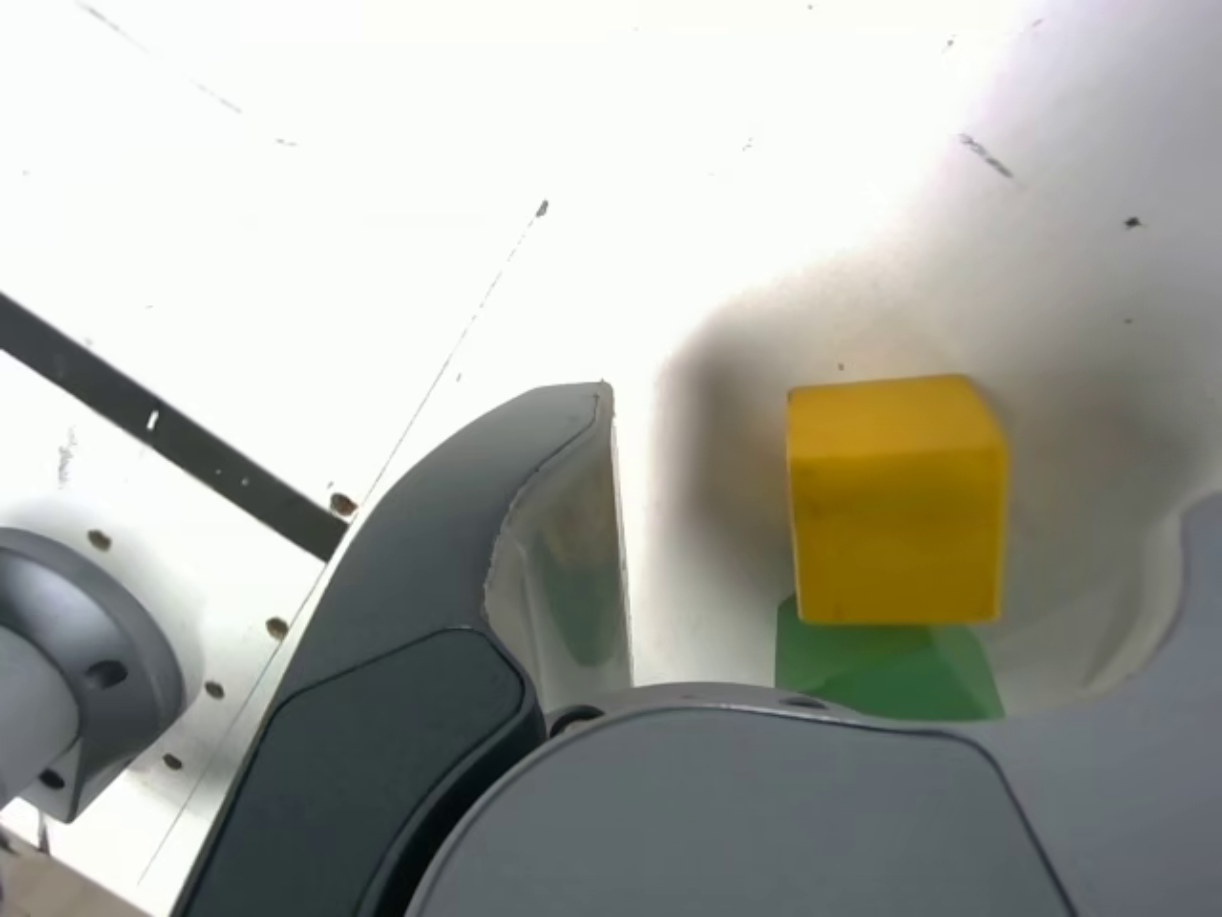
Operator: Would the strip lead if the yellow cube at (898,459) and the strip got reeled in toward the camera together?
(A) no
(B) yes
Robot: A
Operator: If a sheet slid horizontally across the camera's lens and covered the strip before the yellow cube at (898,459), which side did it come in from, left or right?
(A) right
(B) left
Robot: B
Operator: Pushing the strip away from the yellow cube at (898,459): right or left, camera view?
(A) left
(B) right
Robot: A
